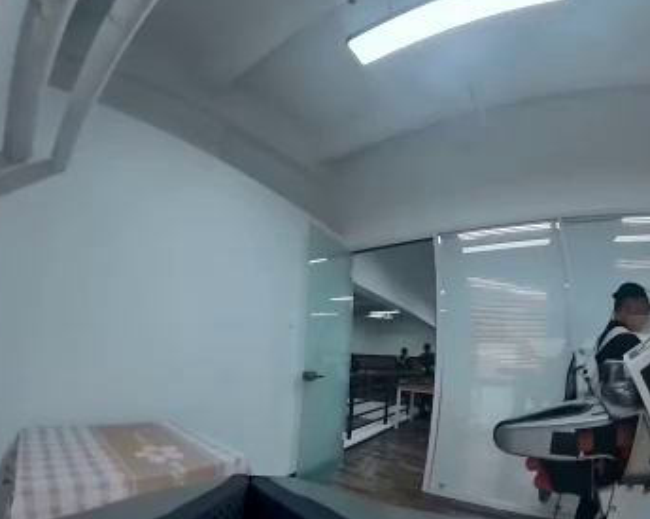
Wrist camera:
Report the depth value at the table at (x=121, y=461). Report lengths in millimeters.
About 586 mm
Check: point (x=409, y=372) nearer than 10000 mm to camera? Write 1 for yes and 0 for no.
1
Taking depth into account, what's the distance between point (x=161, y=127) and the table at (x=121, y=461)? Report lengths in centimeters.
About 197 cm
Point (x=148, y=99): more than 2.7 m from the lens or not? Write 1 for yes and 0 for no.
0
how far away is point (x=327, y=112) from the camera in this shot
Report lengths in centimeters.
About 273 cm
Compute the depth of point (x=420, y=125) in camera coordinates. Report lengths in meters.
About 2.87 m
